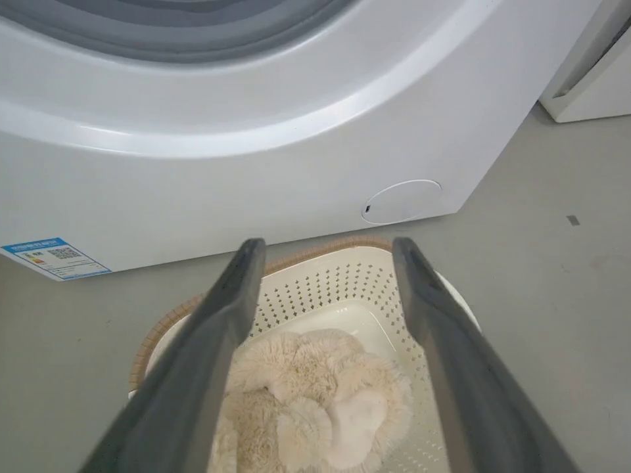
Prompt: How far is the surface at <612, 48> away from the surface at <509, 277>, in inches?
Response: About 16.9 in, straight-line.

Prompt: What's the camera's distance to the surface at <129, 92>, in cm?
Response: Roughly 25.8 cm from the viewpoint.

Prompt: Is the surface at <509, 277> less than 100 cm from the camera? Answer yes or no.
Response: yes

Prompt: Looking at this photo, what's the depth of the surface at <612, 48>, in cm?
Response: 47.6 cm.

